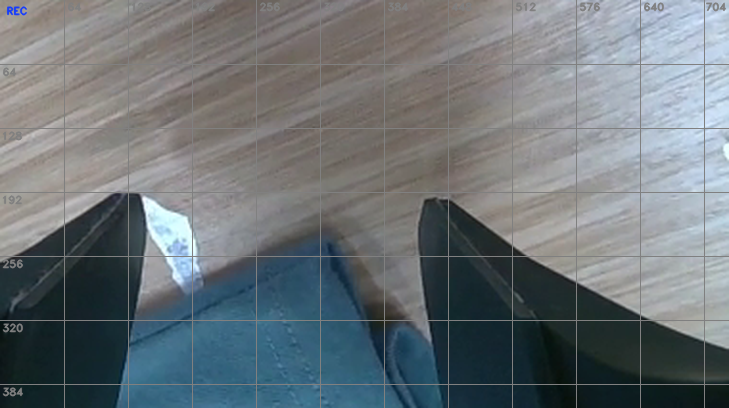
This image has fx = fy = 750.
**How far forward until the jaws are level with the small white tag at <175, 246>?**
0.007 meters

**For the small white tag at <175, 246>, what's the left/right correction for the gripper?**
0.024 meters left

